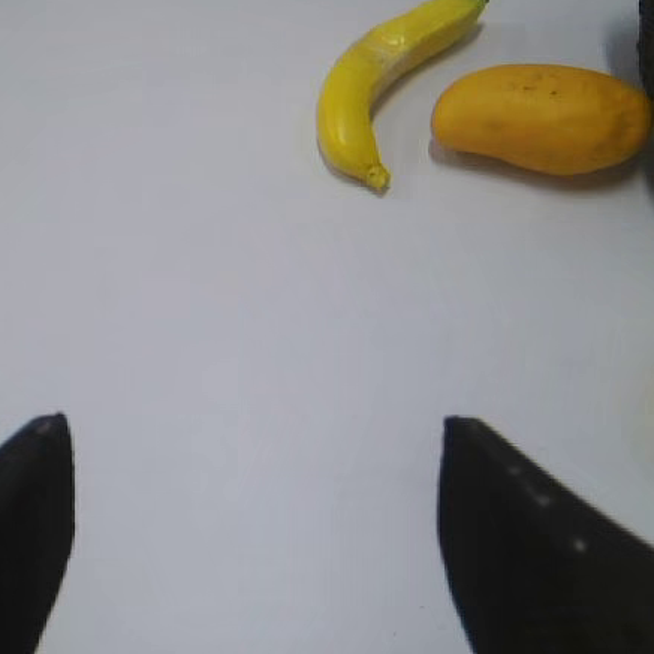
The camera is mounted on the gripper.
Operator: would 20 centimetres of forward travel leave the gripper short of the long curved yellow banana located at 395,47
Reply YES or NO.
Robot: YES
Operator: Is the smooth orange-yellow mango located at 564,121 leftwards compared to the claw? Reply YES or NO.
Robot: NO
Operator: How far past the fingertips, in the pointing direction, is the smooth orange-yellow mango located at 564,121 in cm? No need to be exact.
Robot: 29
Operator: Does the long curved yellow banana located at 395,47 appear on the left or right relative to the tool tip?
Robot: right
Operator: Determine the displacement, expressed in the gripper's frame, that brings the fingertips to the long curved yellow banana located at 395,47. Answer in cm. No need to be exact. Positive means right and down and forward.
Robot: [10, -4, 39]
